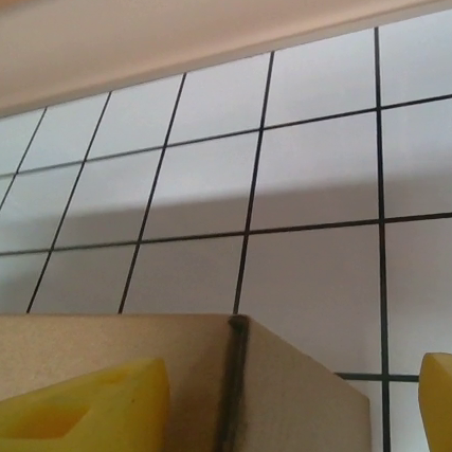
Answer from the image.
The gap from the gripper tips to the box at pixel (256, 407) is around 0.6 inches.
